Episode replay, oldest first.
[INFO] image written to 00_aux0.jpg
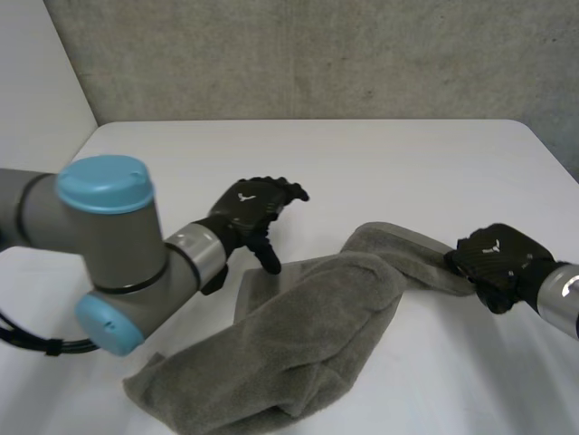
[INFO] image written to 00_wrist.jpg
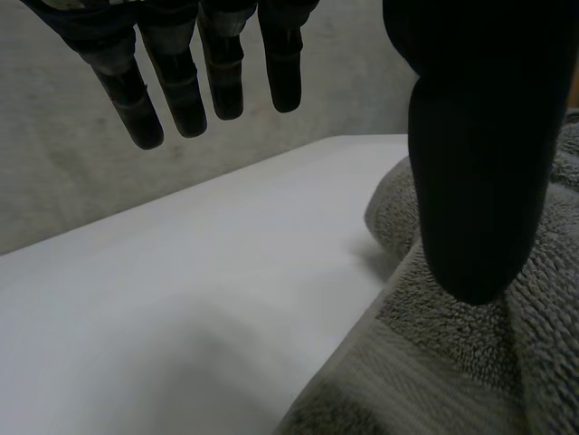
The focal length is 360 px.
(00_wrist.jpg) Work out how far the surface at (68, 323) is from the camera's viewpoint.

30.1 cm

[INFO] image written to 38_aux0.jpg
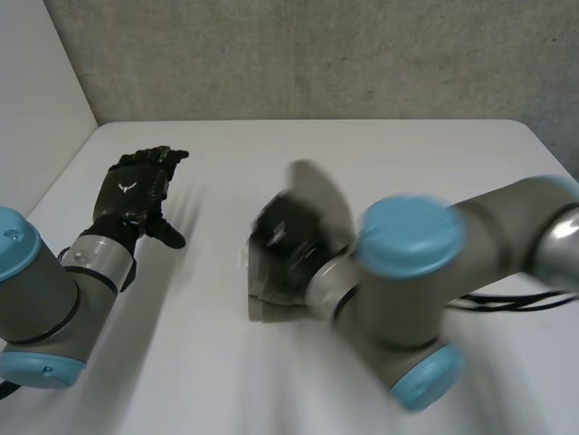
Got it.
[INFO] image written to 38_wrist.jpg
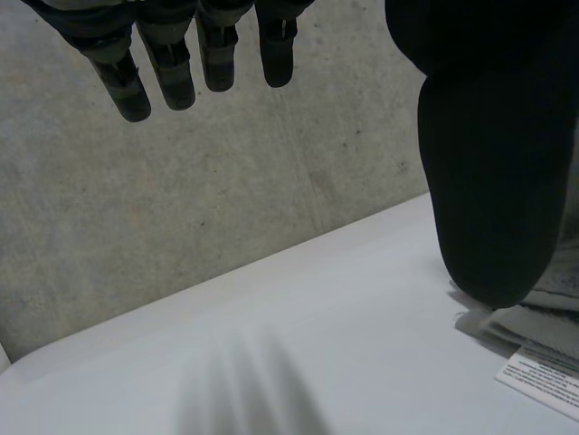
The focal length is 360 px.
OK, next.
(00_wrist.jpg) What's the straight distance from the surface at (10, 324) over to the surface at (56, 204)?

27.9 cm

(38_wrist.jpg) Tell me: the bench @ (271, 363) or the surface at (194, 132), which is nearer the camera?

the bench @ (271, 363)

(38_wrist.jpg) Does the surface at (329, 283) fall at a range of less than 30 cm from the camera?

no

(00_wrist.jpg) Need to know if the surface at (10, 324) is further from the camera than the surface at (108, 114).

no

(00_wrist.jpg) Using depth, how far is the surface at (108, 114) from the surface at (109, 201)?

14.3 cm

